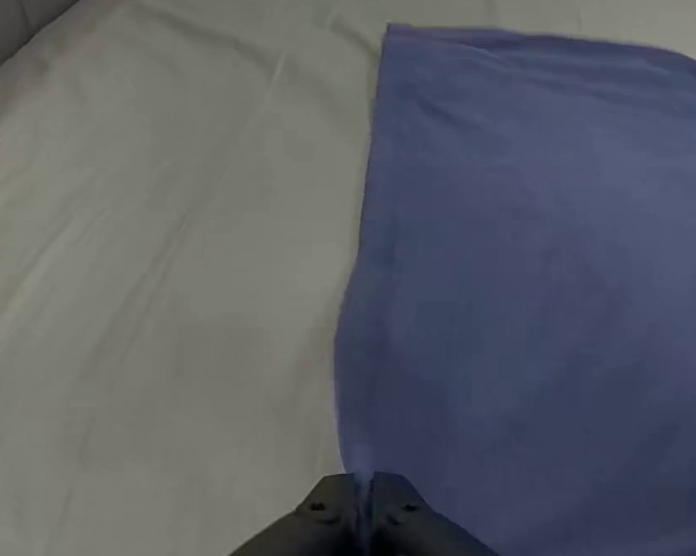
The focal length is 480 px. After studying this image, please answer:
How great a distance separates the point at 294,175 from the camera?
31.2 centimetres

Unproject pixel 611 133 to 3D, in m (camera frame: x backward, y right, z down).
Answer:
(-0.299, 0.190, -0.105)

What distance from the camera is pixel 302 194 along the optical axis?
0.982ft

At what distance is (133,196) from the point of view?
32.0 centimetres

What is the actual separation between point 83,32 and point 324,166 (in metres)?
0.551

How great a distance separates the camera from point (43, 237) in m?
0.309

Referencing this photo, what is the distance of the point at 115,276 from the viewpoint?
0.906 ft

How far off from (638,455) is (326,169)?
0.248 metres

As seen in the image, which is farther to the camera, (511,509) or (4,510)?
(4,510)

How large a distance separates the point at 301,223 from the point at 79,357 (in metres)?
0.153

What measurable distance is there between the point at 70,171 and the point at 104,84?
152mm

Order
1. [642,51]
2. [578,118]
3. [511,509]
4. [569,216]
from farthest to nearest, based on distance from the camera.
1. [642,51]
2. [578,118]
3. [569,216]
4. [511,509]

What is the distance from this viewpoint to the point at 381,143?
1.049 feet

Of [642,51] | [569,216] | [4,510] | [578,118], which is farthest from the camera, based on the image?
[642,51]

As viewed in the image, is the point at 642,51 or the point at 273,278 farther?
the point at 642,51

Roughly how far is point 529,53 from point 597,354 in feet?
0.972

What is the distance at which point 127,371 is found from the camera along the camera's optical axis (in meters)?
0.235

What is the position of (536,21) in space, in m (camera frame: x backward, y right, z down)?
(-0.438, 0.201, -0.277)

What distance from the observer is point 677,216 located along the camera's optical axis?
244 mm

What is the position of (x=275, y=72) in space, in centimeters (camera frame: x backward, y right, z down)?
(-40.2, -6.6, -18.6)

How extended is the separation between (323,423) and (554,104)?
0.935ft

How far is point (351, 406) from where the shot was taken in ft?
0.693

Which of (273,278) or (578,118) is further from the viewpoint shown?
(578,118)
